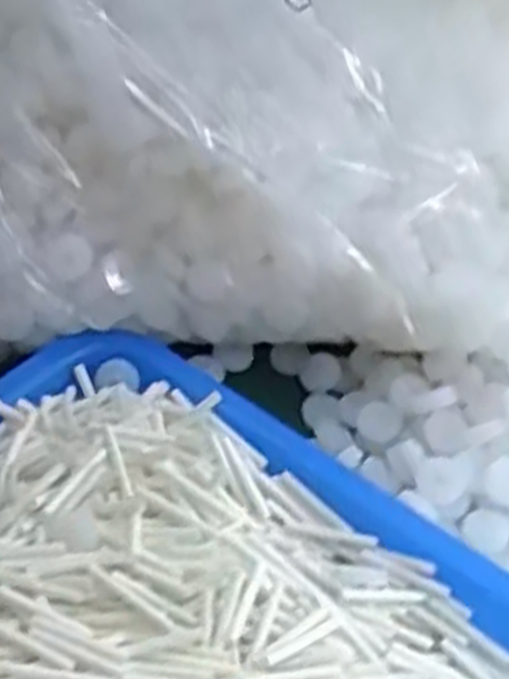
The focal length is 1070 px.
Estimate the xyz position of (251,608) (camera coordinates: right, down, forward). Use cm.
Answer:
(-0.1, 10.7, 41.8)

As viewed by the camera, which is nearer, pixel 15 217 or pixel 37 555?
pixel 37 555

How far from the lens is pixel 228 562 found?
0.431 metres

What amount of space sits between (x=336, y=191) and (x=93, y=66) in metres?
0.127

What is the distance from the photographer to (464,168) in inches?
19.79

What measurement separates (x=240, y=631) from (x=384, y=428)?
0.147 meters

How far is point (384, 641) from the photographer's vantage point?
425 millimetres

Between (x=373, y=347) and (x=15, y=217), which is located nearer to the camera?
(x=15, y=217)

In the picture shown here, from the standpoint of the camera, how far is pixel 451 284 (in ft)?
1.697

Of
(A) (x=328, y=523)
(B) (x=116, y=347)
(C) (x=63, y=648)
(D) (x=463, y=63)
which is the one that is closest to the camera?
(C) (x=63, y=648)

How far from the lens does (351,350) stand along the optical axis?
0.560 metres

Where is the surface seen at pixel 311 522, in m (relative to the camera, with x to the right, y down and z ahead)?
(0.025, 0.081, 0.469)

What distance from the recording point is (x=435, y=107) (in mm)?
568

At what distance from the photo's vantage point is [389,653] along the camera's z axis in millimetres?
423

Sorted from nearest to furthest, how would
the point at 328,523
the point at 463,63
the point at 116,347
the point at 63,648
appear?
the point at 63,648, the point at 328,523, the point at 116,347, the point at 463,63

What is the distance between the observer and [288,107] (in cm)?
51.2

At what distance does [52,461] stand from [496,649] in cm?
20.1

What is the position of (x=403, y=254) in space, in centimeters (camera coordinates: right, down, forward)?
(6.9, -3.9, 51.3)

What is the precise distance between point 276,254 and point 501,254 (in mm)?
116

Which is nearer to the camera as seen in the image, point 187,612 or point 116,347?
point 187,612

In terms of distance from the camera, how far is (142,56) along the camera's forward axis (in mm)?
509

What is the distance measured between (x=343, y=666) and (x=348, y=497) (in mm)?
87

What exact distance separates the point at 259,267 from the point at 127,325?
7.2cm
